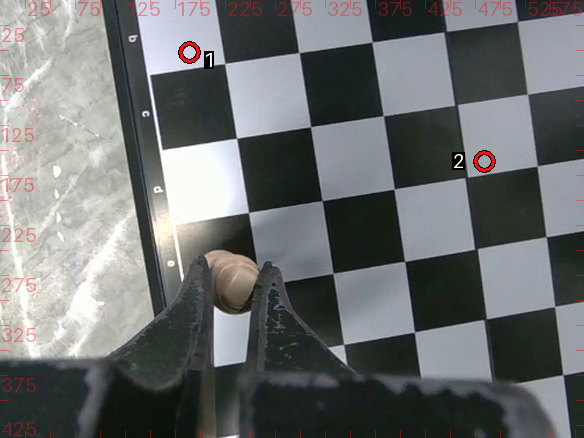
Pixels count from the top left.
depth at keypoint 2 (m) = 0.22
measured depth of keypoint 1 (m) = 0.21
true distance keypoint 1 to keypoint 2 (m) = 0.13
